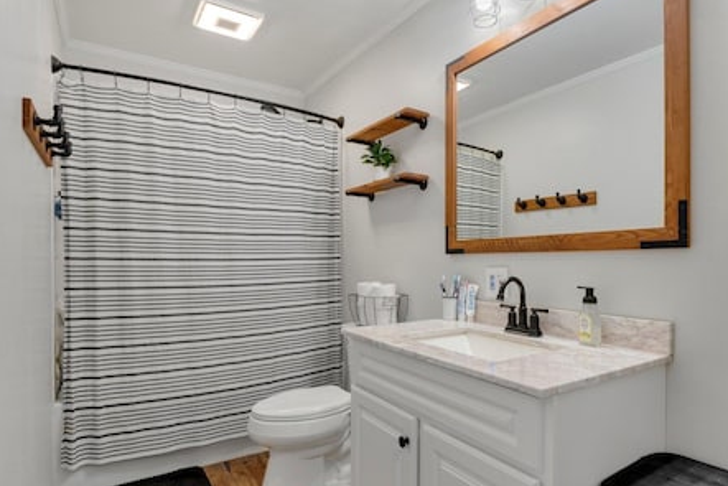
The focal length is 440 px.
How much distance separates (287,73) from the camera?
3.22m

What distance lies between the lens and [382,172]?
243cm

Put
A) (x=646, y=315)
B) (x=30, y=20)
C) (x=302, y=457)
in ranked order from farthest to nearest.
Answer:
(x=302, y=457) > (x=30, y=20) > (x=646, y=315)

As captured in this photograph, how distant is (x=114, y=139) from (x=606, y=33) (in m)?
2.22

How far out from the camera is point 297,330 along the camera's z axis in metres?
2.75

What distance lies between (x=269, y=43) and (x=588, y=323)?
2440 mm

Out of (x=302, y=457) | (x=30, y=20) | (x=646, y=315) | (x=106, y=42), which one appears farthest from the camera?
(x=106, y=42)

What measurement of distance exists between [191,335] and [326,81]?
189 centimetres

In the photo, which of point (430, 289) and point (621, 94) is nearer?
point (621, 94)

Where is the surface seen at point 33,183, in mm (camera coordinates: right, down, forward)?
(-1069, -190, 1607)

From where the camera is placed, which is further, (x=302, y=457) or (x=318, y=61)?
(x=318, y=61)

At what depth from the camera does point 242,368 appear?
2.59m

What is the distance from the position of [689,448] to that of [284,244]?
220cm

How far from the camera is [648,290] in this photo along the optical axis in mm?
1215

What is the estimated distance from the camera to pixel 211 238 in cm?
254

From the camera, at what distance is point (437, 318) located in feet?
6.76

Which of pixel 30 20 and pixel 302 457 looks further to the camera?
pixel 302 457

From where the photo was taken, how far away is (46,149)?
5.86 ft

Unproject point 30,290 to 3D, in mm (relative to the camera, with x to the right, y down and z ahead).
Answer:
(-1037, 155, 1533)

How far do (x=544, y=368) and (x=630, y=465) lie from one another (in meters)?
0.35

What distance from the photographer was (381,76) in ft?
8.39

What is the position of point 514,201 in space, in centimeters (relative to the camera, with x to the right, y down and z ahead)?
(60, -16, 168)

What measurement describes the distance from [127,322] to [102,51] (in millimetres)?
1723
